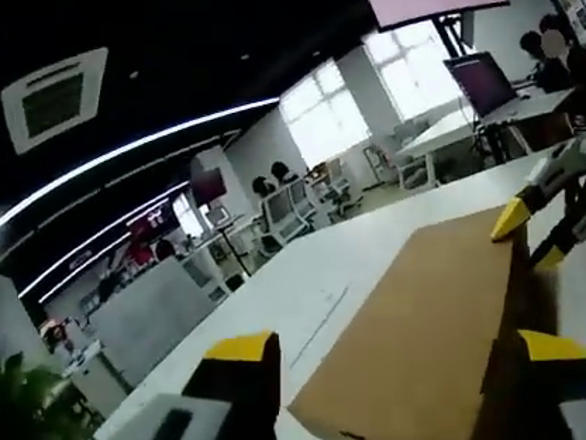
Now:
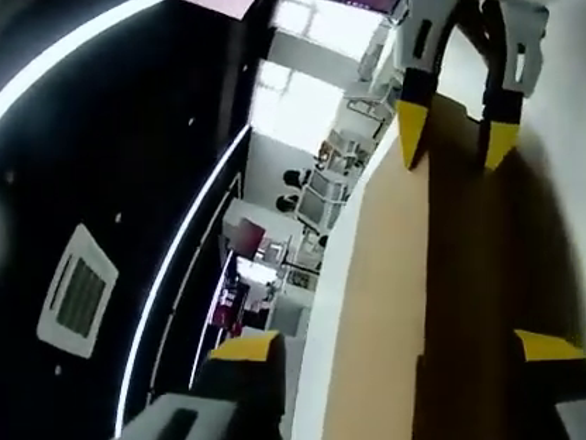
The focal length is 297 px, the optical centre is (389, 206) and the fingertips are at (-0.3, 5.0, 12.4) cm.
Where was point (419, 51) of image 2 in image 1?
[548, 182]
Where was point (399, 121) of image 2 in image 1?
[511, 211]
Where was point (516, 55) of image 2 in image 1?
out of view
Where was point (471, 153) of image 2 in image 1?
[526, 254]
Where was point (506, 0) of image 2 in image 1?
out of view
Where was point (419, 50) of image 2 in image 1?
[549, 181]
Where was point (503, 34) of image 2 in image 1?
out of view
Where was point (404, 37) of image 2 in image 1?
[549, 168]
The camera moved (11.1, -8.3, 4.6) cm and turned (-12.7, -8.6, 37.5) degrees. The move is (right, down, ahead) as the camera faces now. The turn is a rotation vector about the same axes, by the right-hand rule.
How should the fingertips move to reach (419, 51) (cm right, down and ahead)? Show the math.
Same point in image 1: (548, 182)
Lens distortion: too large to triangulate
Estimated depth ~ 17.1 cm
Right of the camera ~ 1.9 cm
Down from the camera ~ -9.9 cm
Offset = (right, down, depth) - fingertips = (1.9, -9.9, 17.1) - (-0.3, 5.0, 12.4) = (2.2, -14.9, 4.7) cm
Is that point where the fingertips would close? no
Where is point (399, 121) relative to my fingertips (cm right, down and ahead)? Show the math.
Same point in image 1: (511, 211)
Lens distortion: too large to triangulate
Estimated depth ~ 19.4 cm
Right of the camera ~ 0.7 cm
Down from the camera ~ -5.7 cm
Offset = (right, down, depth) - fingertips = (0.7, -5.7, 19.4) - (-0.3, 5.0, 12.4) = (1.0, -10.7, 7.0) cm
Is that point where the fingertips would close? no
